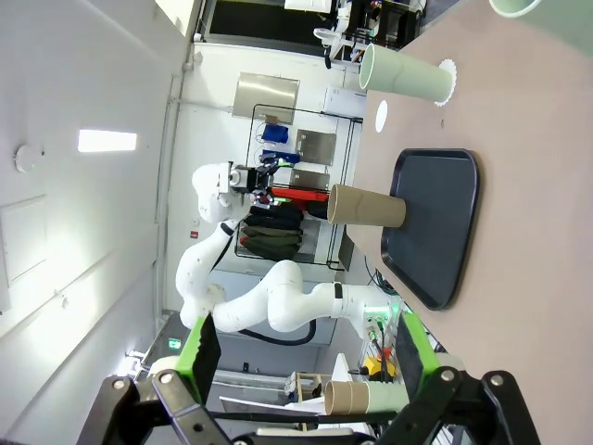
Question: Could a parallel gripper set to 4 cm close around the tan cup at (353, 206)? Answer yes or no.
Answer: No

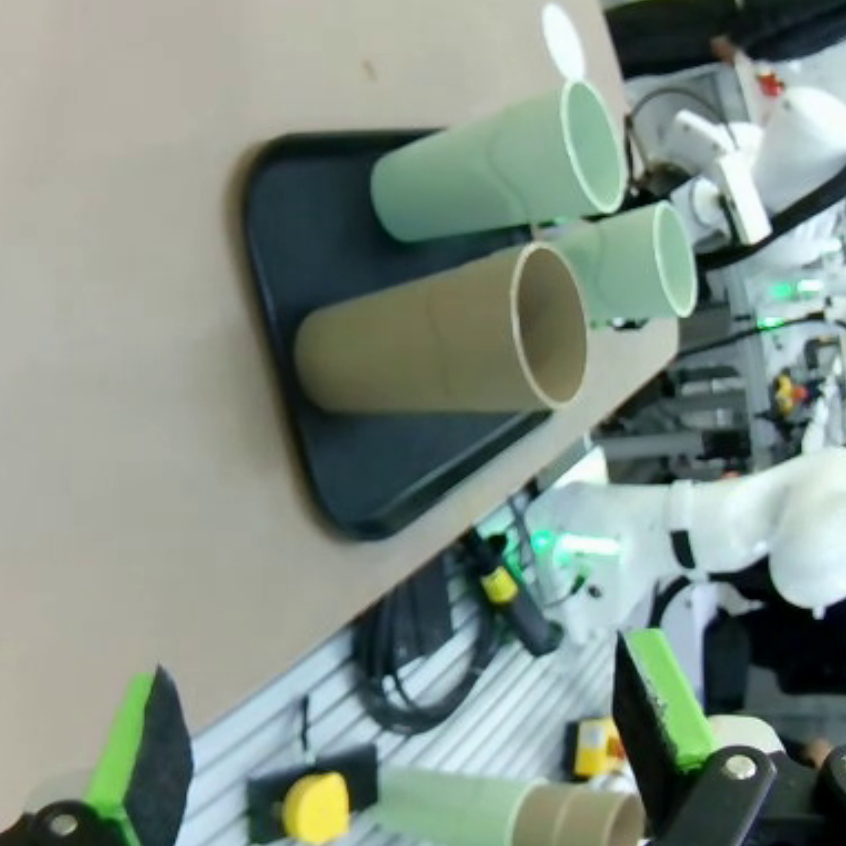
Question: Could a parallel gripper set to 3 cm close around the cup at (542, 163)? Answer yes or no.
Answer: No

